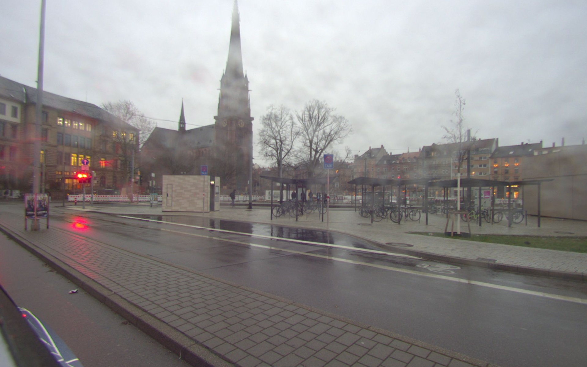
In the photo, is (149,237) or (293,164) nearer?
(149,237)

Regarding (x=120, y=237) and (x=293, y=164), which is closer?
(x=120, y=237)

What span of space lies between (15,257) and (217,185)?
18.5 meters

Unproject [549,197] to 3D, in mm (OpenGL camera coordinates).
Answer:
(18893, -1058, -22095)

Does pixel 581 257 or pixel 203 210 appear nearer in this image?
pixel 581 257

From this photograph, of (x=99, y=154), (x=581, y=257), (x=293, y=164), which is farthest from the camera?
(x=99, y=154)

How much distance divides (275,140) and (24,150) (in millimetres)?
52895

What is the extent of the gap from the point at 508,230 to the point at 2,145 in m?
81.5

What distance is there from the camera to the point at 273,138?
68.4 m

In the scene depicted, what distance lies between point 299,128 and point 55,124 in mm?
55024

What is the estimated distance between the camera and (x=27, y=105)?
209 ft

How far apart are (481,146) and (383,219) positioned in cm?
734

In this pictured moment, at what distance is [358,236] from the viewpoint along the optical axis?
426 inches

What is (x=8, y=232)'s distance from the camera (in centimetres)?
1034

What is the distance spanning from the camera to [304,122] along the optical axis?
61741mm

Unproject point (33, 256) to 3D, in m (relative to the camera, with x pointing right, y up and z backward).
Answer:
(-5.79, -1.63, -6.91)

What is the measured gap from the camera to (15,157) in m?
62.8

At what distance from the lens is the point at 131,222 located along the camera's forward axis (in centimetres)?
1583

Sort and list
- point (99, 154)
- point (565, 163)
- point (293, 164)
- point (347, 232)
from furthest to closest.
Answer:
1. point (99, 154)
2. point (293, 164)
3. point (565, 163)
4. point (347, 232)

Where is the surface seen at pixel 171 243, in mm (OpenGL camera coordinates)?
(-8913, -4513, -23105)

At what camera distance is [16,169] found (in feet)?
206

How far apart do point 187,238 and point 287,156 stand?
140 ft

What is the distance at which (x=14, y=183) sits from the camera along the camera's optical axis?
56293 mm
